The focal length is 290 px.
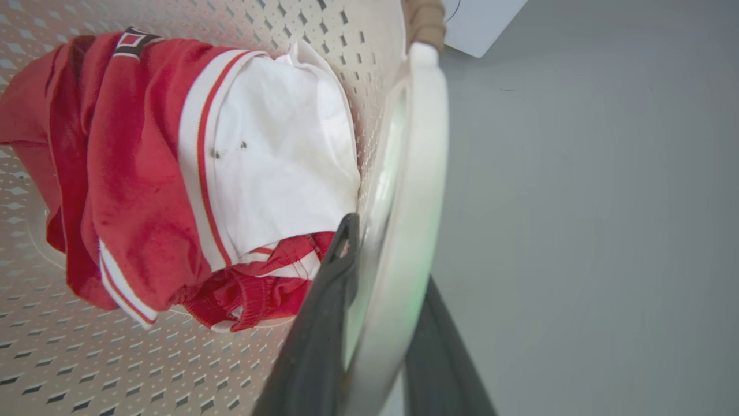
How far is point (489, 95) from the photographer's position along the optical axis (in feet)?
1.29

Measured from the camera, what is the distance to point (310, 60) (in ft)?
0.58

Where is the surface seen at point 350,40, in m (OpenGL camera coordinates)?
(-0.009, 0.094, -0.161)

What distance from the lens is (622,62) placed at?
39.7cm

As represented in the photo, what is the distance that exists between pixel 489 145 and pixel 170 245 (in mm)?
378

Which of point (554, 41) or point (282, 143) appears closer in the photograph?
point (282, 143)

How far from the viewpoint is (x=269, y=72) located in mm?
166

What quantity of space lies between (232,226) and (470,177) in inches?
12.43

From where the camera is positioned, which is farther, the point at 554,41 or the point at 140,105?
the point at 554,41

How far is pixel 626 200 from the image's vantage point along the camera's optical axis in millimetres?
382

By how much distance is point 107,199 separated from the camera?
0.425 ft

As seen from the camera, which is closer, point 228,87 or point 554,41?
point 228,87

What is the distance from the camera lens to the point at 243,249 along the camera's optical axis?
15.8cm

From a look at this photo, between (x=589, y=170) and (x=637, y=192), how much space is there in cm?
7.6

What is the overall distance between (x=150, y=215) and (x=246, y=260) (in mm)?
54

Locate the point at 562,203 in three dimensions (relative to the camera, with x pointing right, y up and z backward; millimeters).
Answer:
(264, 4, -378)

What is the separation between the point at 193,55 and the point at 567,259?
0.44 m

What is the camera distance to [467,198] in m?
0.38

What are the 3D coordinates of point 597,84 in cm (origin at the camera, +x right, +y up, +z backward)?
(33.0, 17.4, -39.5)

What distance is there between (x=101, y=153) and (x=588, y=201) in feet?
1.63

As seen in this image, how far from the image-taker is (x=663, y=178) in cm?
38.5
